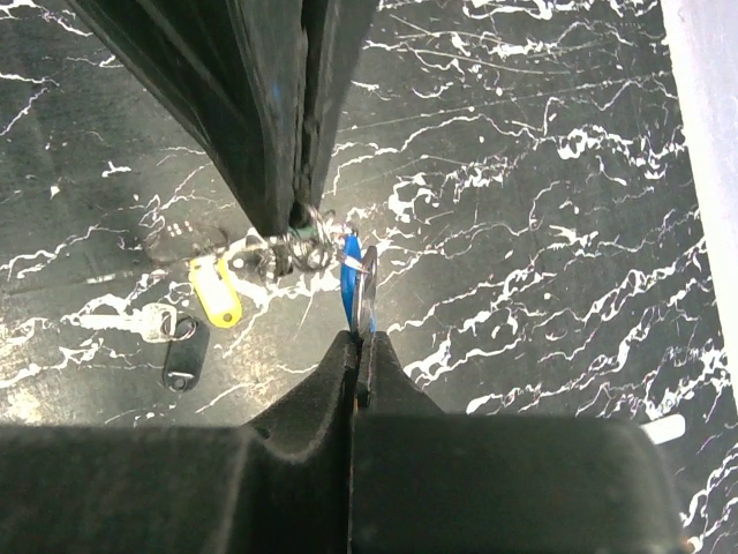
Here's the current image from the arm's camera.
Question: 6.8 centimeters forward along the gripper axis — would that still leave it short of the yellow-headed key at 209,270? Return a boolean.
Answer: True

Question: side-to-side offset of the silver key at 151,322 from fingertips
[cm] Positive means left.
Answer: +13.9

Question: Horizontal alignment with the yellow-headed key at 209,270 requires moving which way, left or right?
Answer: left

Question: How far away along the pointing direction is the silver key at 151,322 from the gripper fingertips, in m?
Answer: 0.100

